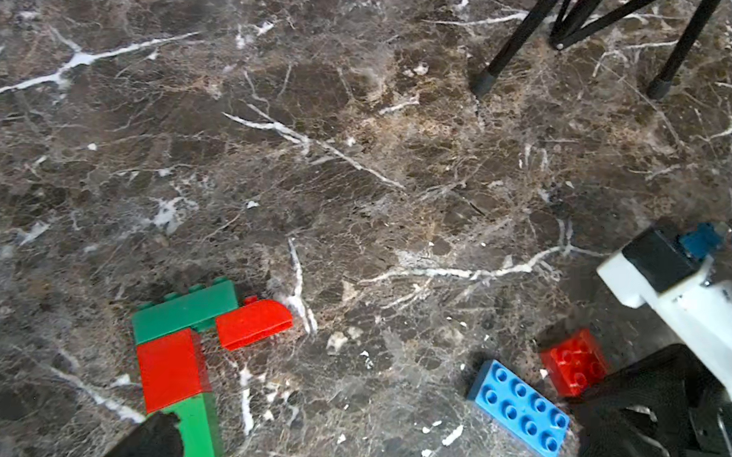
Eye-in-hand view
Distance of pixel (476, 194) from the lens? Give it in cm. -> 36.8
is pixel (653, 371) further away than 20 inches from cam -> no
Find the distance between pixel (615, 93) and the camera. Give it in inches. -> 16.9
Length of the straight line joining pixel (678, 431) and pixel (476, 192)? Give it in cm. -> 20.5
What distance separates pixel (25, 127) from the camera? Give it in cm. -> 33.2
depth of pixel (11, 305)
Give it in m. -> 0.292
